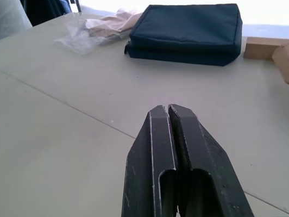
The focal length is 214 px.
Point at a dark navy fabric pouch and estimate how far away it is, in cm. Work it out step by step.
Position in the image: (189, 32)
Edges: (129, 35), (242, 35)
Size in the image = 242 - 129 = 113 px
Real size ≈ 23.1 cm
Depth = focal length · real size / size in the image = 214 · 23.1 / 113 = 43.7 cm
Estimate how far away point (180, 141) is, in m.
0.069
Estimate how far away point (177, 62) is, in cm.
46.8
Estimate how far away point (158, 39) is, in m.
0.445
